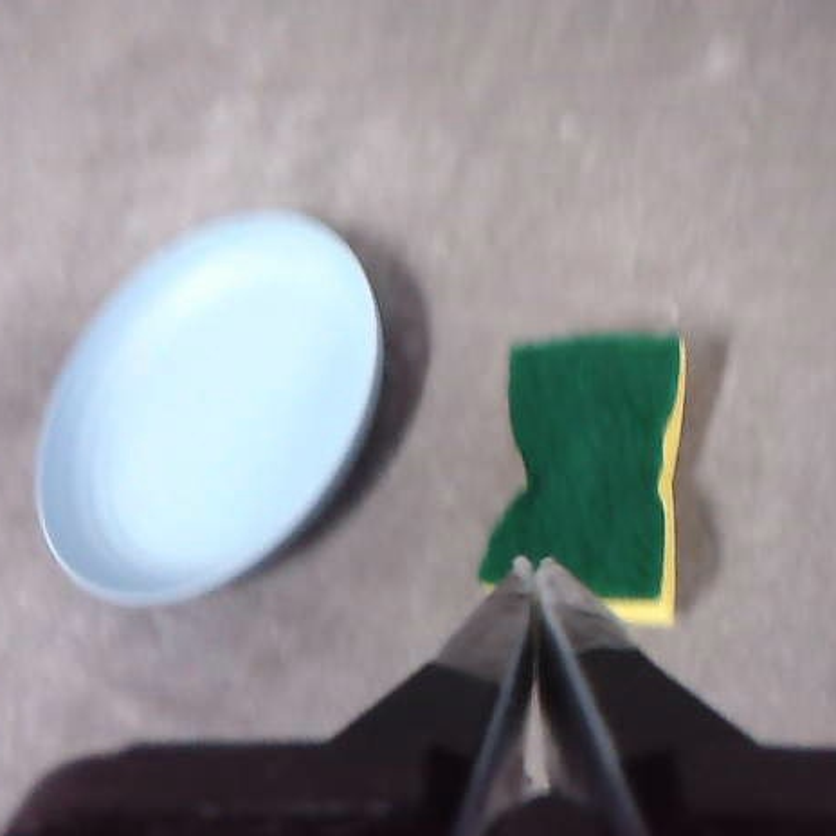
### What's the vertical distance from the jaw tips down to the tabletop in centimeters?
16.3 cm

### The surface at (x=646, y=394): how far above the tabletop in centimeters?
3.2 cm

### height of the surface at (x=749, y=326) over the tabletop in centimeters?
0.0 cm

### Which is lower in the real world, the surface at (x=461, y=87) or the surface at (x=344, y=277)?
the surface at (x=461, y=87)

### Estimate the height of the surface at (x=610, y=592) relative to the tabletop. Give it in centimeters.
3.4 cm

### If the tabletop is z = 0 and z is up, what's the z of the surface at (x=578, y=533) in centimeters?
3.2 cm

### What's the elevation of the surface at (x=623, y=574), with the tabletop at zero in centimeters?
3.4 cm

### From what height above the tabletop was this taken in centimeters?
28.6 cm

